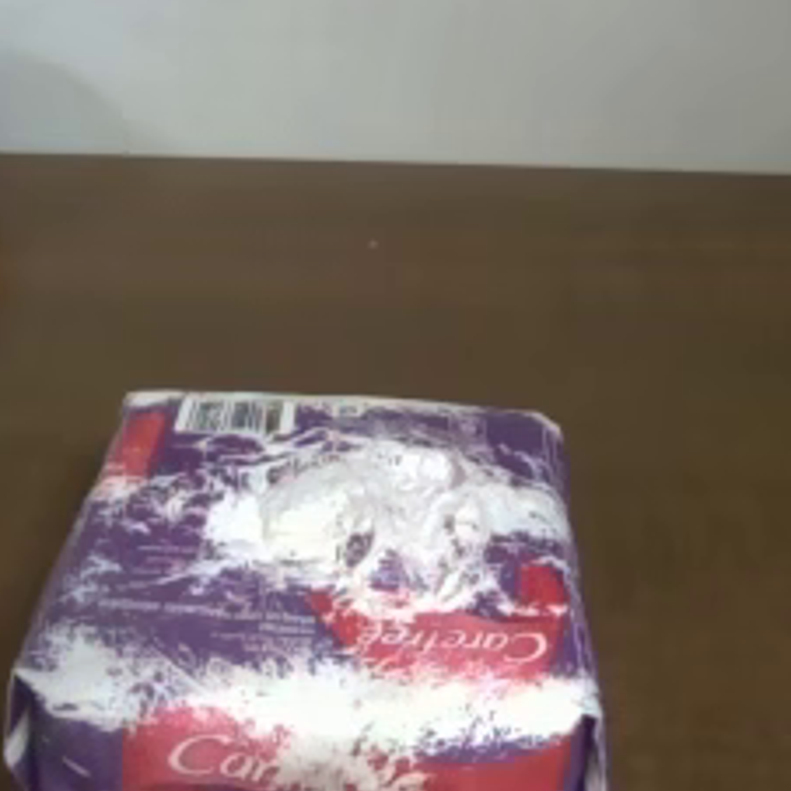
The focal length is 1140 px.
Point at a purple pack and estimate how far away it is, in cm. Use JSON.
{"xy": [302, 701], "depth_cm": 24.0}
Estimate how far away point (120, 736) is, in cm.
23.9
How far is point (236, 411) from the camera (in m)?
0.322
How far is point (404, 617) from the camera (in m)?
0.255
